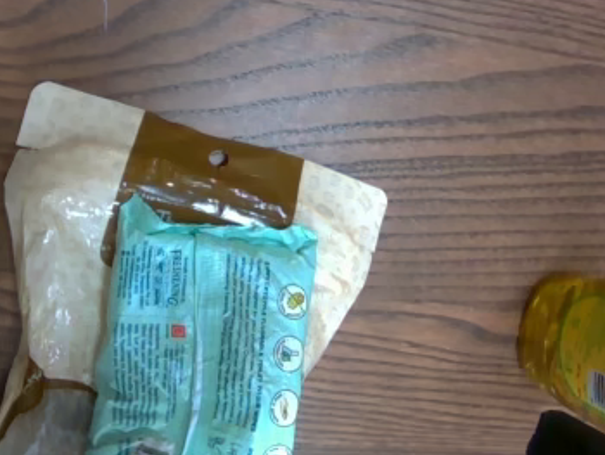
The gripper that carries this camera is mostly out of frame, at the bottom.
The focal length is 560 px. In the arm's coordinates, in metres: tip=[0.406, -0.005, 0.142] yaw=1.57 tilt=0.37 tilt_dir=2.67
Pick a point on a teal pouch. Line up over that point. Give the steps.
Teal pouch: at (211, 282)
Where the gripper would land: (194, 296)
Error right in the image ≈ 0.007 m
Error up in the image ≈ 0.005 m
Image right, in the arm's axes = (cos(yaw), sin(yaw)) = (cos(1.57), sin(1.57)) = (0.001, 1.000)
Image up, in the arm's axes = (-sin(yaw), cos(yaw)) = (-1.000, 0.001)
Move = error right × image right + error up × image up = 0.007 × (0.001, 1.000) + 0.005 × (-1.000, 0.001) = (-0.005, 0.007) m
Target = tip + move = (0.406, -0.005) + (-0.005, 0.007) = (0.401, 0.002) m
Distance to move = √((-0.005)² + 0.007²) = 0.009 m
Lined up before moving (within 0.02 m)? 0.009 < 0.02, so yes
